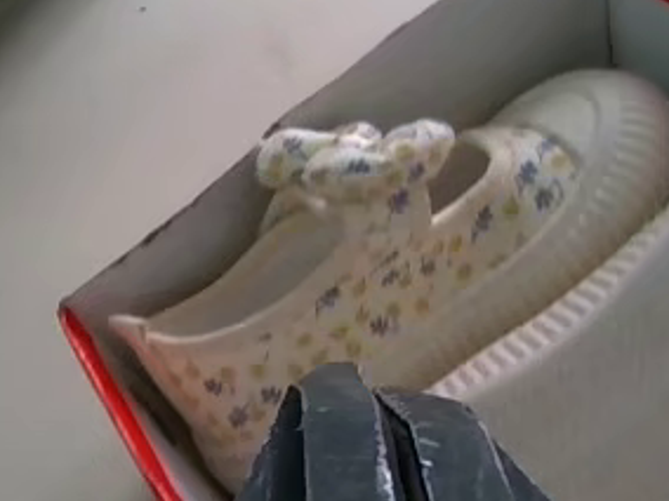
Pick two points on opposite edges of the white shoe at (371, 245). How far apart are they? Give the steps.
Actual size ≈ 15.2 cm
Endpoints: (162, 387), (624, 75)
Size in pixels = √((624 - 162)² + (387 - 75)²) = 557 px
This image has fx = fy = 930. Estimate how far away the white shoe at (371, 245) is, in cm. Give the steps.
Distance = focal length · actual size / size in pixels = 930 · 15.2 / 557 = 25.4 cm
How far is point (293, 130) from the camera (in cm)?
25.3
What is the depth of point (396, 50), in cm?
26.2
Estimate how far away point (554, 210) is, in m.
0.240
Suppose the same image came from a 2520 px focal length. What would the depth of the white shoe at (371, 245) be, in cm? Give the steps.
Distance = focal length · actual size / size in pixels = 2520 · 15.2 / 557 = 68.8 cm
